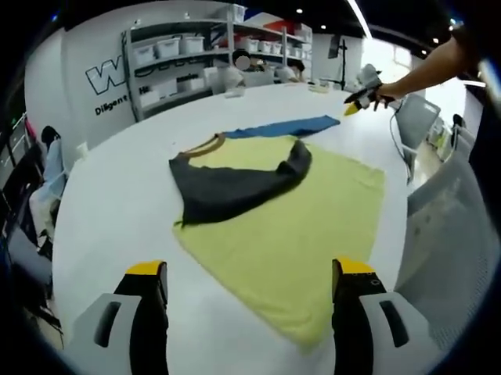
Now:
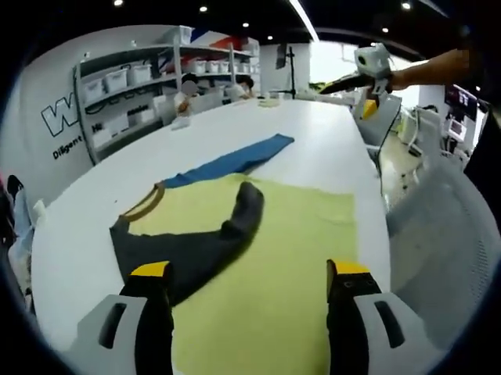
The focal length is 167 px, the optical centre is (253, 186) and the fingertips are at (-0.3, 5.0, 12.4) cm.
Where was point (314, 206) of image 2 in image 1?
[351, 171]
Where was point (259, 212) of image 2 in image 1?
[307, 165]
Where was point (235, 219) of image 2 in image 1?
[290, 162]
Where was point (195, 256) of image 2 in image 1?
[252, 184]
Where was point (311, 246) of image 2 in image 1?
[345, 199]
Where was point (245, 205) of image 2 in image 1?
[298, 156]
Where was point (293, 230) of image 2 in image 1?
[333, 183]
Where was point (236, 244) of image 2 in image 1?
[288, 181]
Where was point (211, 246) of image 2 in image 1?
[268, 179]
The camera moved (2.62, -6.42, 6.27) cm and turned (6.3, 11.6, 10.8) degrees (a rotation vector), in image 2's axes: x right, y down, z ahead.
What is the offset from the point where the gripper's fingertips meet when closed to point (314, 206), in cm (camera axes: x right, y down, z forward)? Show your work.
In image 1: (351, 171)
Lens distortion: too large to triangulate
Depth by eye ~ 28.1 cm
Right of the camera ~ 10.8 cm
Down from the camera ~ 3.5 cm
Offset = (right, down, depth) - fingertips = (10.8, 3.5, 28.1) - (-0.3, 5.0, 12.4) = (11.1, -1.5, 15.7) cm
Would closing now pinch that exact spot? no
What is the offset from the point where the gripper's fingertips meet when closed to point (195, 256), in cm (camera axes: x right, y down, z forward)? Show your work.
In image 1: (252, 184)
Lens distortion: too large to triangulate
Depth by eye ~ 20.4 cm
Right of the camera ~ -8.0 cm
Down from the camera ~ 9.6 cm
Offset = (right, down, depth) - fingertips = (-8.0, 9.6, 20.4) - (-0.3, 5.0, 12.4) = (-7.7, 4.6, 8.0) cm
Would closing now pinch that exact spot? no
